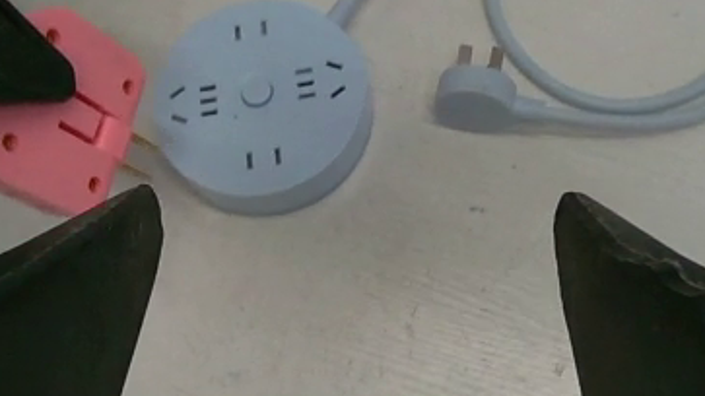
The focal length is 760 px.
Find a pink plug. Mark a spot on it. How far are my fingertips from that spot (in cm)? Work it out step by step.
Where the fingertips would meet: at (354, 210), depth ≈ 14.9 cm
Pink plug: at (57, 154), depth ≈ 25.8 cm
Ahead = object depth - fingertip depth = 25.8 - 14.9 = 10.9 cm
Right of the fingertips ≈ -10.6 cm
Down from the fingertips ≈ -0.7 cm
Total distance = √(ahead² + right² + down²) = √(10.9² + (-10.6)² + (-0.7)²) = 15.2 cm
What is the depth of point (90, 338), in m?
0.116
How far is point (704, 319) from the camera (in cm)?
8.5
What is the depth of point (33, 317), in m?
0.097
